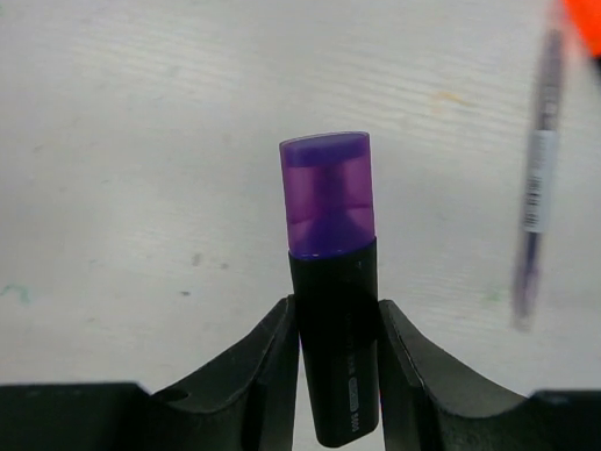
Input: How do the thin blue-ink pen and the highlighter at pixel (326,169) compare, which is closer to the camera?
Output: the highlighter
